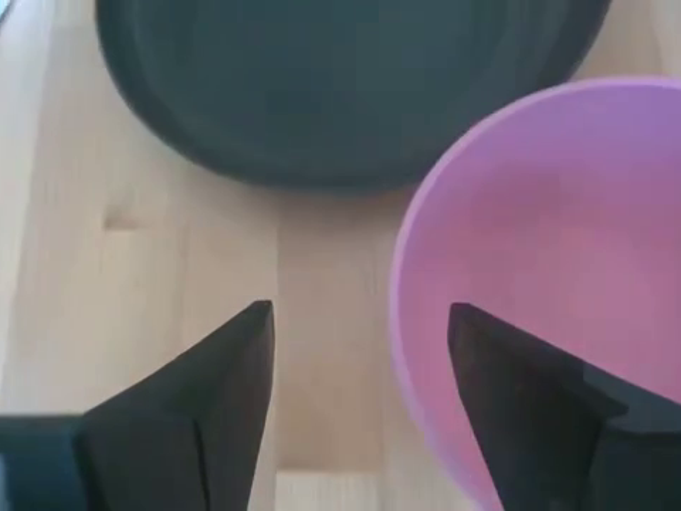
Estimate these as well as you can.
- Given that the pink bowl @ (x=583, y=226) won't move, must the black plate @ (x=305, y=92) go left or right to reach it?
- right
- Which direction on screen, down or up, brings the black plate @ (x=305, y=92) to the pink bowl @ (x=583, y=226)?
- down
